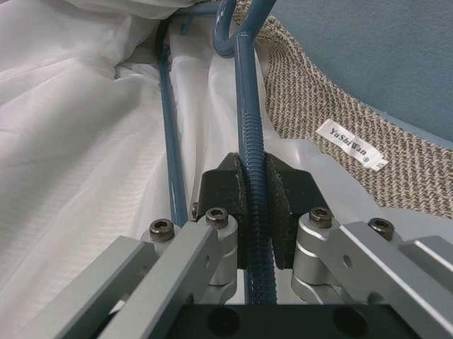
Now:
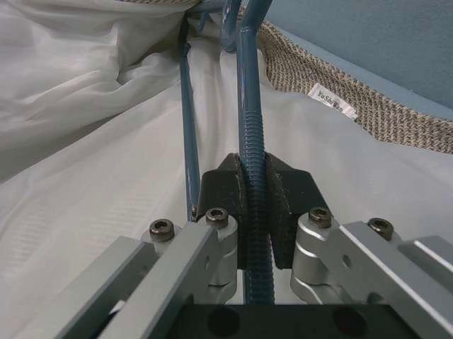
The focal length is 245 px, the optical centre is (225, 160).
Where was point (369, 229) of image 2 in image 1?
on the gripper
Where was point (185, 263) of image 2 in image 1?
on the gripper
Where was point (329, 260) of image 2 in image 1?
on the gripper
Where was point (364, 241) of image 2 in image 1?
on the gripper
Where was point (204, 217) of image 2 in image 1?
on the gripper
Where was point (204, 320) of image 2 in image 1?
on the gripper
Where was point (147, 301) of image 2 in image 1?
on the gripper
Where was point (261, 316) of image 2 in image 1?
on the gripper
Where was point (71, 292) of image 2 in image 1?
on the gripper
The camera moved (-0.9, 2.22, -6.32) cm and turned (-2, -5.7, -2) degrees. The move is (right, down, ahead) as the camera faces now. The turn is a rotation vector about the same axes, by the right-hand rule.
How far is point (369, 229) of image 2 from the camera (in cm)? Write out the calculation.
In image 1: it moves with the camera, so can't triangulate
Estimated depth ≈ 9.0 cm
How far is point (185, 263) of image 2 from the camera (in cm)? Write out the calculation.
In image 1: it moves with the camera, so can't triangulate
Estimated depth ≈ 7.9 cm
